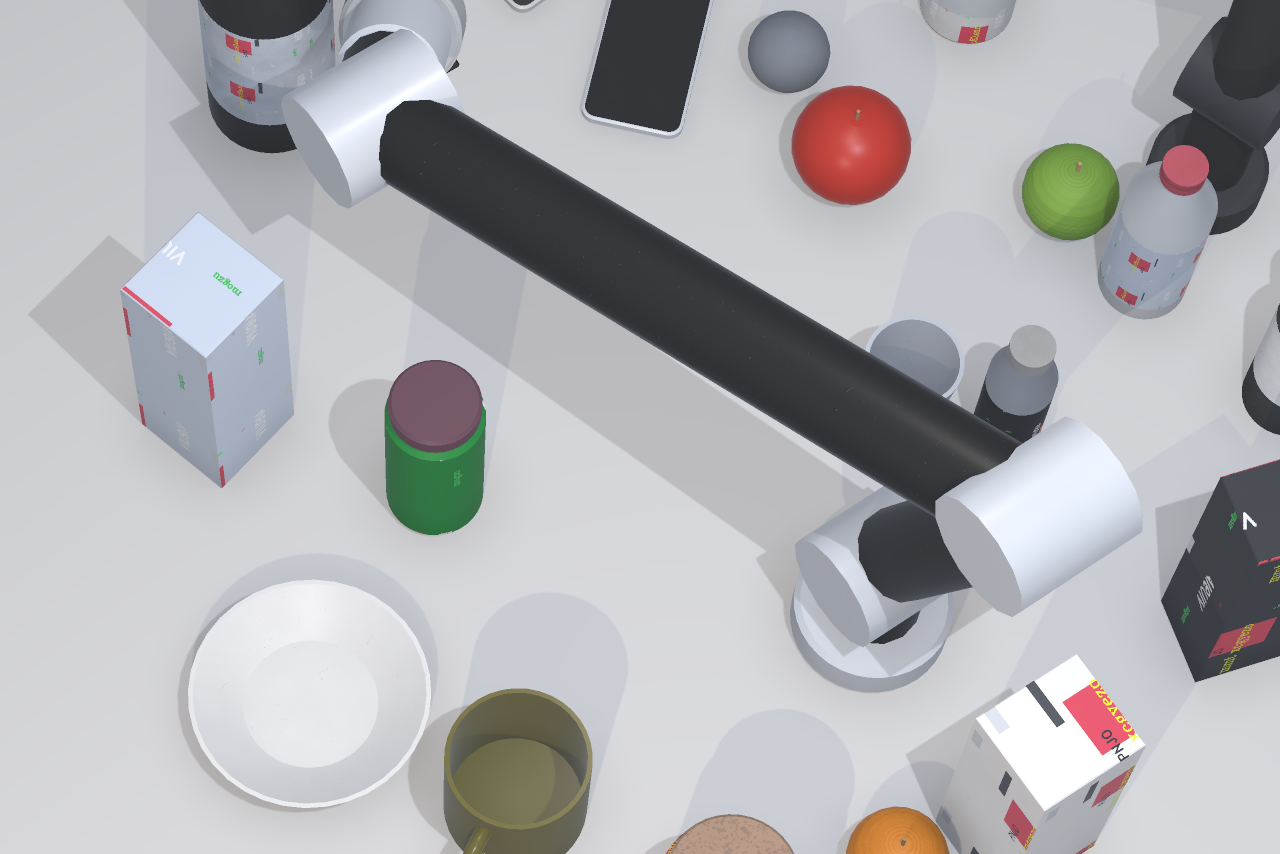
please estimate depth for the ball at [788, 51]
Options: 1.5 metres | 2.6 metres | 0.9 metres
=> 2.6 metres
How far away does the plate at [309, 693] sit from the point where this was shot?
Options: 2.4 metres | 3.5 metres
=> 2.4 metres
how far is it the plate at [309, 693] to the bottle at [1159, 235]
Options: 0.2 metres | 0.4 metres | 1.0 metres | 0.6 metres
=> 0.6 metres
